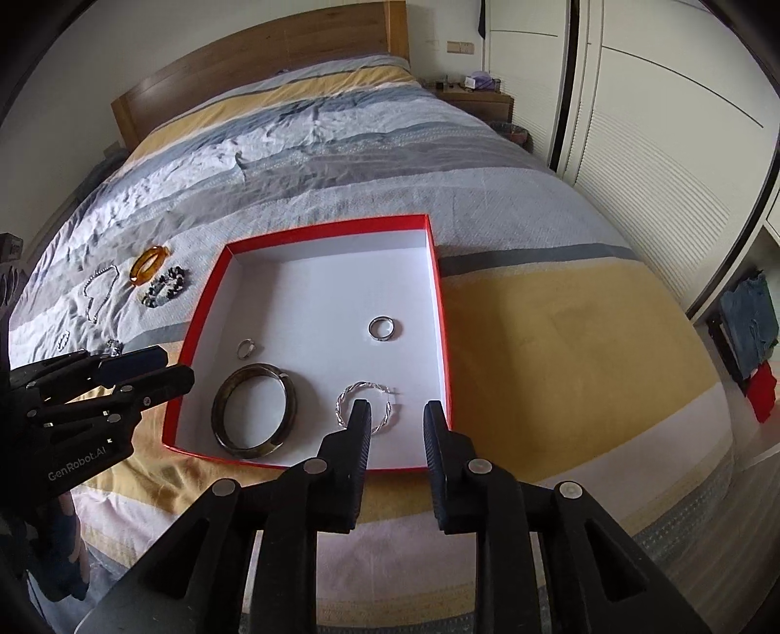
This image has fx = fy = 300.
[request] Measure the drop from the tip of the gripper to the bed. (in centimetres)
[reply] 6.0 centimeters
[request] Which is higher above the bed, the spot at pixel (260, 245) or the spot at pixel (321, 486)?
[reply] The spot at pixel (321, 486)
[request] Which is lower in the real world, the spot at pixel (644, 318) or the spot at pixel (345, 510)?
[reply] The spot at pixel (644, 318)
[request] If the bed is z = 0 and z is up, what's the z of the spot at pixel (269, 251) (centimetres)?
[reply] 1.6 centimeters
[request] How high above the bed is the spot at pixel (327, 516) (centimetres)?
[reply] 10.9 centimeters
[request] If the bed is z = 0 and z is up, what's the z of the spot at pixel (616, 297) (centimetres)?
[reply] 0.0 centimeters
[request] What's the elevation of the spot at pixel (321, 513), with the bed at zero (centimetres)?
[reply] 10.9 centimeters
